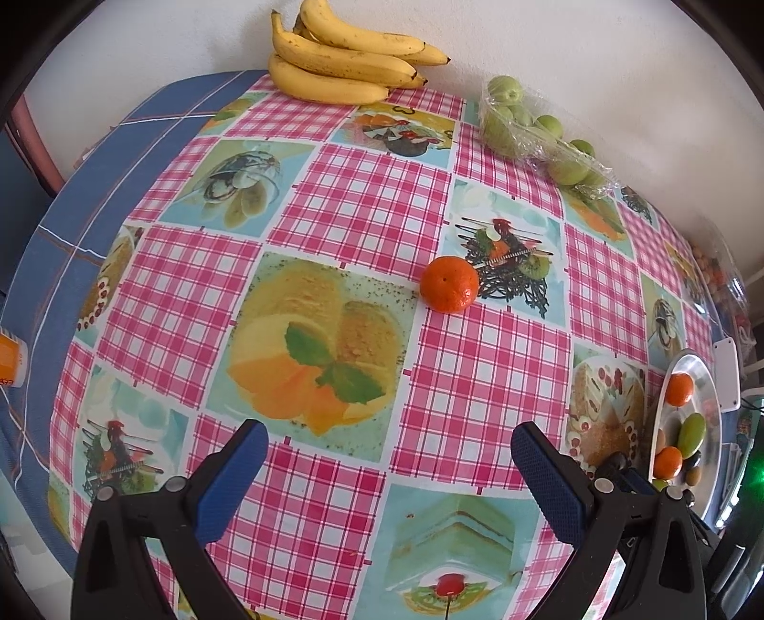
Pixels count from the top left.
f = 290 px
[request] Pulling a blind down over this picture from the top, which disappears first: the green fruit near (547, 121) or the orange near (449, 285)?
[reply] the green fruit
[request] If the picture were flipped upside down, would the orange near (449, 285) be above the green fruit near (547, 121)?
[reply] yes
